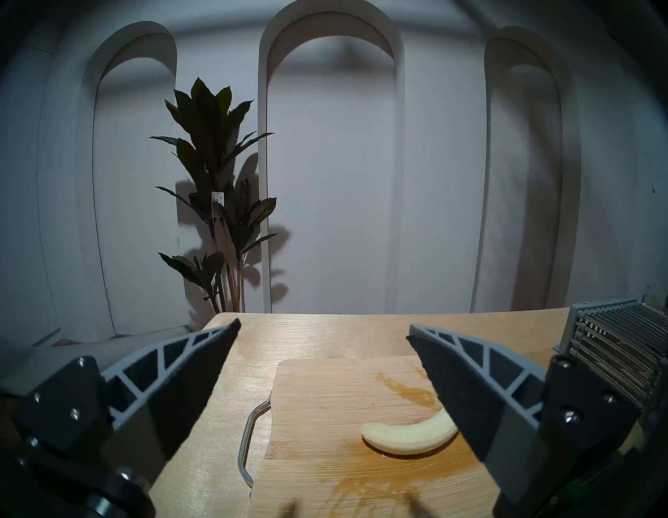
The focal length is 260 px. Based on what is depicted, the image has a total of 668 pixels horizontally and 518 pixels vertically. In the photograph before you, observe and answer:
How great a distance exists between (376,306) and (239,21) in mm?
1933

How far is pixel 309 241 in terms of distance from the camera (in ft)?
5.392

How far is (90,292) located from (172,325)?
658mm

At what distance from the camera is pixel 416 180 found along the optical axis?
1386 mm

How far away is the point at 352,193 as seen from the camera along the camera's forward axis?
1.576 meters

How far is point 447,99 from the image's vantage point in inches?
51.00

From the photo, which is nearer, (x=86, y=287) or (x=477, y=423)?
(x=477, y=423)

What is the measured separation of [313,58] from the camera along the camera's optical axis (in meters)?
1.408

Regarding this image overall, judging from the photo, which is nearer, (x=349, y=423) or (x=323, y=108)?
(x=349, y=423)

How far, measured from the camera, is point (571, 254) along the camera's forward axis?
1.492 m

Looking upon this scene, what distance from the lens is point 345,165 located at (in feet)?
5.058

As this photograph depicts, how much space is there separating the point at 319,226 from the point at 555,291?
5.924ft

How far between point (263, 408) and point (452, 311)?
1.537 meters

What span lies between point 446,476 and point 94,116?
2474 millimetres

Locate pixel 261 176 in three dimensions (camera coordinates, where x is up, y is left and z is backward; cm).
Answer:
(45.9, 37.8, -141.0)

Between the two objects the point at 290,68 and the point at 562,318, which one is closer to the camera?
the point at 562,318

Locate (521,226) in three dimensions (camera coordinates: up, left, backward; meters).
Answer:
(0.217, -1.353, -1.631)

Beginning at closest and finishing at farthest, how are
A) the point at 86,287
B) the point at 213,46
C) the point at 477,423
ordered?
the point at 477,423
the point at 213,46
the point at 86,287

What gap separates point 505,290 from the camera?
5.672ft

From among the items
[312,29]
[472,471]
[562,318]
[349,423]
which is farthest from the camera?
[312,29]

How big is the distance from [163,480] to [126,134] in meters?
2.039

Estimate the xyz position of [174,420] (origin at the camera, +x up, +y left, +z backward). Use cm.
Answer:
(-4.9, 4.7, -6.7)

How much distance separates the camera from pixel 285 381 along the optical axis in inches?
12.25
